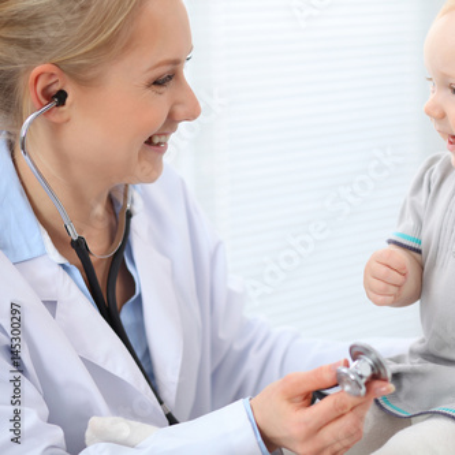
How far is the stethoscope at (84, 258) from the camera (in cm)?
154.6
